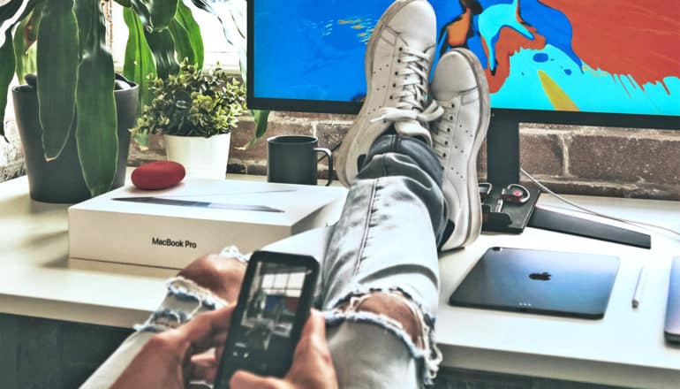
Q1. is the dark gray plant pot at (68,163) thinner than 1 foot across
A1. Yes

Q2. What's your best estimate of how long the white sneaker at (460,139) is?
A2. 1.0 feet

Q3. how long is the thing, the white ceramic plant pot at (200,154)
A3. 0.4 feet

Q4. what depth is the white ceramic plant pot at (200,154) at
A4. 7.1 feet

